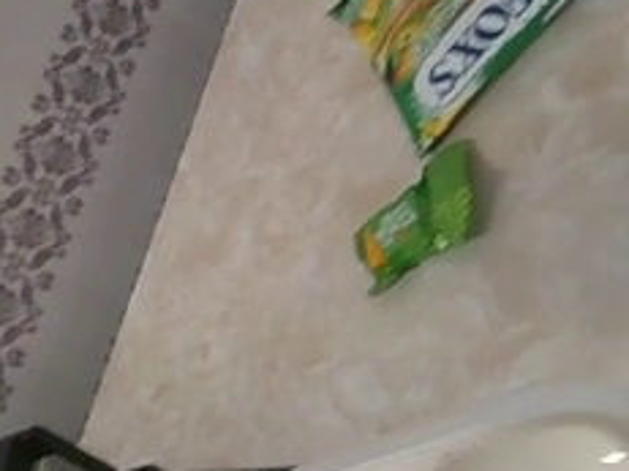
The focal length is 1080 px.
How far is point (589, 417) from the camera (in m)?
0.10
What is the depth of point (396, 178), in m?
0.60
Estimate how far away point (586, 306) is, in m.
0.47
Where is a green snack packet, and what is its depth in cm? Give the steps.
Location: (428, 219)
Endpoints: (404, 191), (441, 252)
Size in the image = √((441 − 404)² + (252 − 191)²) = 71 px
Real size ≈ 3.9 cm
Depth = focal length × real size ÷ size in the image = 1080 × 3.9 ÷ 71 = 59.3 cm
